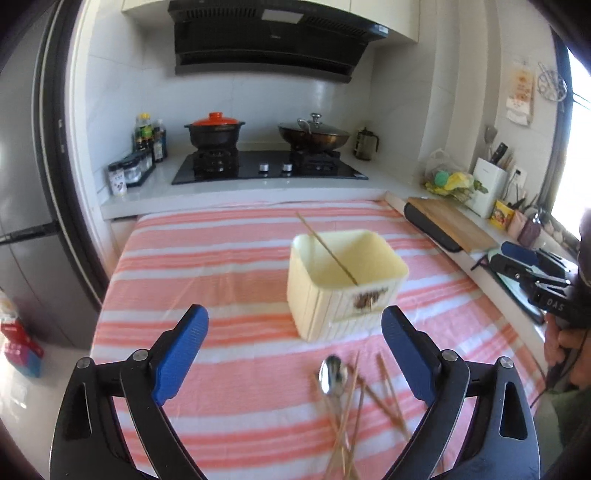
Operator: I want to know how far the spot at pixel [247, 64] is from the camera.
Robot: about 792 mm
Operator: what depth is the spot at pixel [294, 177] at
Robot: about 791 mm
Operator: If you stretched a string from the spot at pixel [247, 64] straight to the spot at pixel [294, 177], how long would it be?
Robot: about 629 mm
